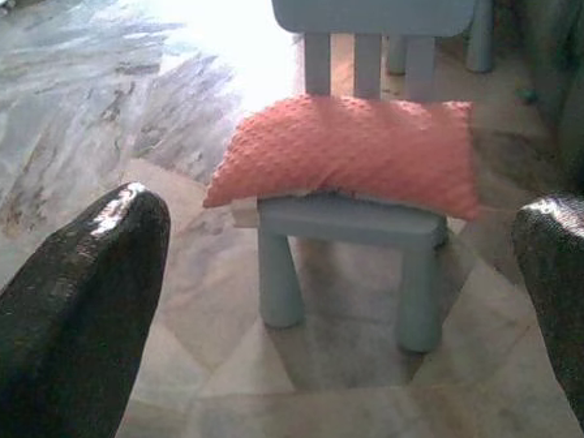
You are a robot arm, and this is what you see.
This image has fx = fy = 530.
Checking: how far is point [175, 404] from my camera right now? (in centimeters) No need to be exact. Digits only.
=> 97
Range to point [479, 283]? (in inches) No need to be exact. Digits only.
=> 42
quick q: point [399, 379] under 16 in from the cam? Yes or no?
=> No.
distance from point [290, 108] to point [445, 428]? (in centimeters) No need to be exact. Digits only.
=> 60
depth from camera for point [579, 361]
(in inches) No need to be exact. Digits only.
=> 3
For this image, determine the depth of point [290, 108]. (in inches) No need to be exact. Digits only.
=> 36
